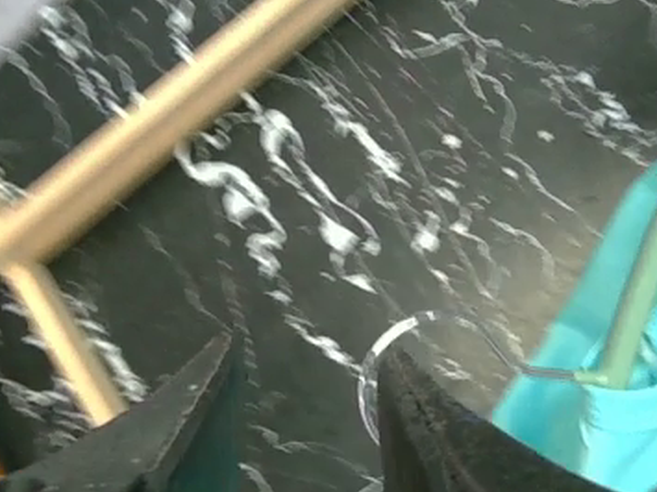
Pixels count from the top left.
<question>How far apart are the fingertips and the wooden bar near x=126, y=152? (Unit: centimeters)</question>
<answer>28.8 centimetres</answer>
